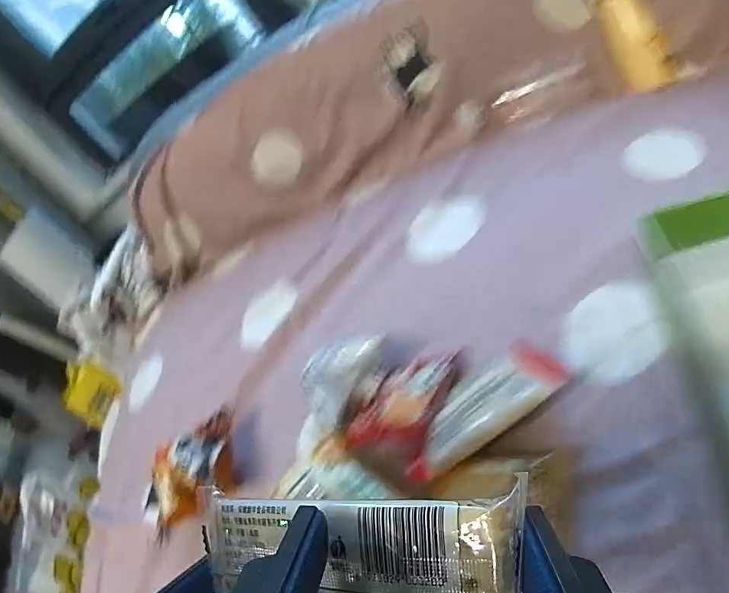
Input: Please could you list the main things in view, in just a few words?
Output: Gripper, wrapped packets, spotted bedspread, green-edged box, window
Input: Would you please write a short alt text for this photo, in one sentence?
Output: A gripper holds a clear-wrapped packet above a polka-dot bedspread with other packets scattered on it.
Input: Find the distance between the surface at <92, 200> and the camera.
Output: 118.8 centimeters
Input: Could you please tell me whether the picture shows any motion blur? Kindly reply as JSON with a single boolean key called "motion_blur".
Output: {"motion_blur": true}
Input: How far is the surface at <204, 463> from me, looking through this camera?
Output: 31.8 centimeters
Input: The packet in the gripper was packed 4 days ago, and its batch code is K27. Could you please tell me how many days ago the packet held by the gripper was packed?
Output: The packet held by the gripper was packed 4 days ago.
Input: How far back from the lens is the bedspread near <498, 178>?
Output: 41.6 centimeters
